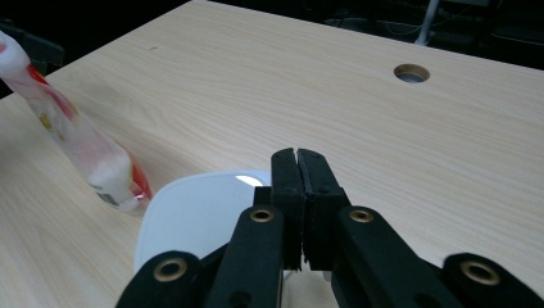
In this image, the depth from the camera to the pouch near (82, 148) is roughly 8.2 in.
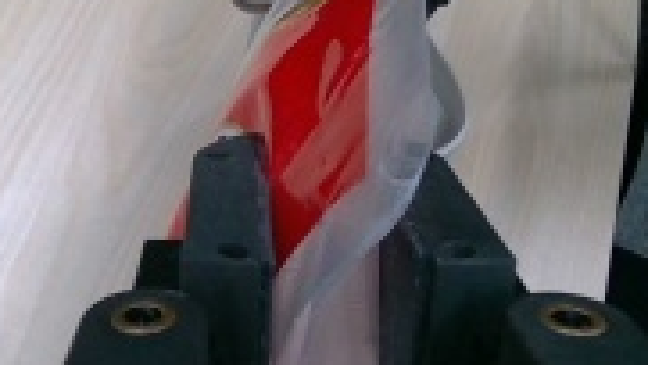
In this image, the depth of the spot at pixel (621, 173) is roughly 16.8 in.
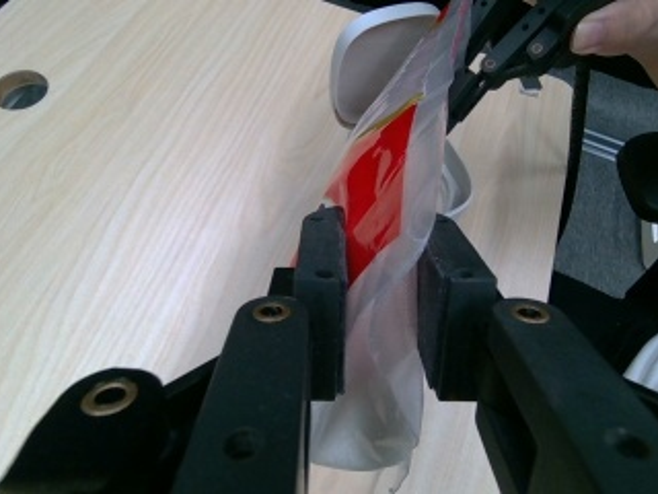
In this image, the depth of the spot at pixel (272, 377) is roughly 2.4 in.
